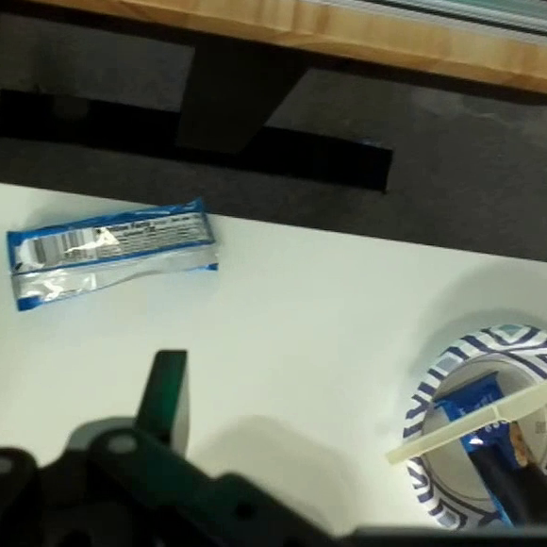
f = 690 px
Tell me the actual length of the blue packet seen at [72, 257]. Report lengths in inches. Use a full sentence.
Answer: In the real world, the longest dimension of the blue packet seen at [72, 257] is about 4.9 inches.
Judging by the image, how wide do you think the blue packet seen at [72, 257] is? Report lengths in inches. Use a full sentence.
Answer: Measured across, the blue packet seen at [72, 257] comes to 1.7 inches.
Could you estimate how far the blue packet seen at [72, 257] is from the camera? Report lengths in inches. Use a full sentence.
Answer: From where the picture was taken, the blue packet seen at [72, 257] is about 16.2 inches away.
